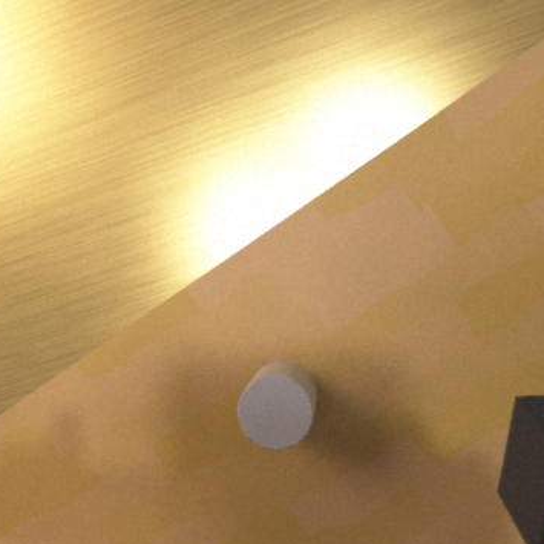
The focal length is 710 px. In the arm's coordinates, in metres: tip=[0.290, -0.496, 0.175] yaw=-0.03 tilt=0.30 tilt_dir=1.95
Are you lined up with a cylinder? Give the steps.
Cylinder: at (278, 405)
Where the gripper would land: (275, 330)
Offset right in the picture: about 0.004 m
Offset up in the picture: about -0.022 m
Picture right, in the arm's axes = (cos(yaw), sin(yaw)) = (cos(-0.03), sin(-0.03)) = (1.000, -0.030)
Picture up, in the arm's axes = (-sin(yaw), cos(yaw)) = (0.030, 1.000)
Move = offset right * picture right + offset up * picture up = 0.004 * (1.000, -0.030) + (-0.022) * (0.030, 1.000) = (0.003, -0.022) m
New position = tip + move = (0.290, -0.496) + (0.003, -0.022) = (0.293, -0.518) m
Distance to move = sqrt(0.003^2 + (-0.022)^2) = 0.022 m
Lined up (within 0.02 m)? 0.022 >= 0.02, so no
